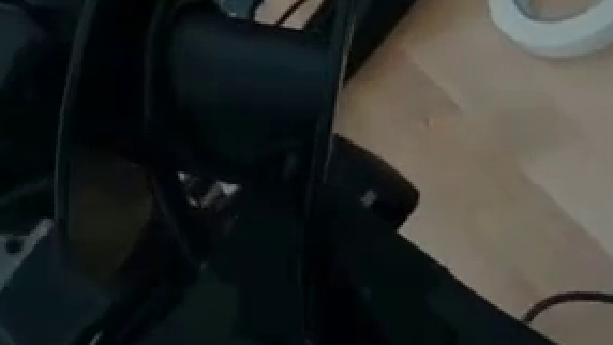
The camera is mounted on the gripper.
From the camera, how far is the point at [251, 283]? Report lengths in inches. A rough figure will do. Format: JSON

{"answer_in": 3}

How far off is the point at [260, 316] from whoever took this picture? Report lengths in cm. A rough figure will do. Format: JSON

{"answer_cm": 7}

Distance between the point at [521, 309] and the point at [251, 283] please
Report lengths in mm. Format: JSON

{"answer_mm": 368}

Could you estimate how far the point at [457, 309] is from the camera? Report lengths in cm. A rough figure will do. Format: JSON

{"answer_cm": 7}

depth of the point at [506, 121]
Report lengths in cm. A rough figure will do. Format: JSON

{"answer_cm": 46}

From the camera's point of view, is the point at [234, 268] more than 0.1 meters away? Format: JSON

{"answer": false}

